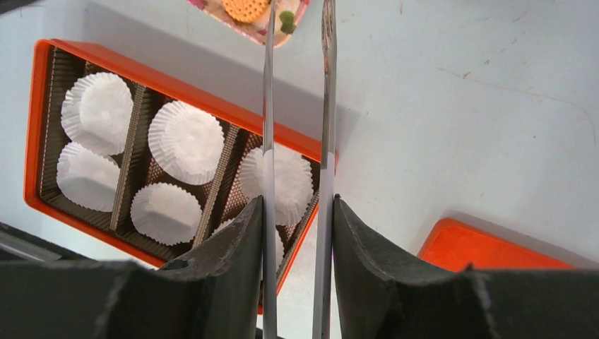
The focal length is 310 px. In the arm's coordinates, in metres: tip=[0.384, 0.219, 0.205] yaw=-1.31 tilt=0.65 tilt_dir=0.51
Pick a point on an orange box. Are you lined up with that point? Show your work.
Orange box: at (117, 63)
Going straight down, the gripper lands at: (332, 139)
Offset right in the image ≈ -0.212 m
Offset up in the image ≈ 0.076 m
Image right, in the arm's axes = (cos(yaw), sin(yaw)) = (cos(-1.31), sin(-1.31)) = (0.258, -0.966)
Image up, in the arm's axes = (-sin(yaw), cos(yaw)) = (0.966, 0.258)
Move = offset right · image right + offset up · image up = -0.212 · (0.258, -0.966) + 0.076 · (0.966, 0.258) = (0.019, 0.224) m
Goal = tip + move = (0.384, 0.219) + (0.019, 0.224) = (0.403, 0.443) m
Length of the move = √(0.019² + 0.224²) = 0.225 m
Lined up (within 0.02 m)? 0.225 ≥ 0.02, so no
